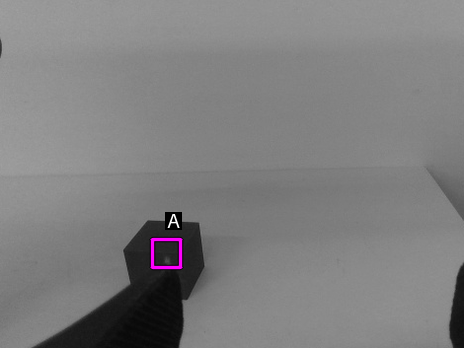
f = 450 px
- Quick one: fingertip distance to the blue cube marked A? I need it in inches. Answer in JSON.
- {"result_in": 11.3}
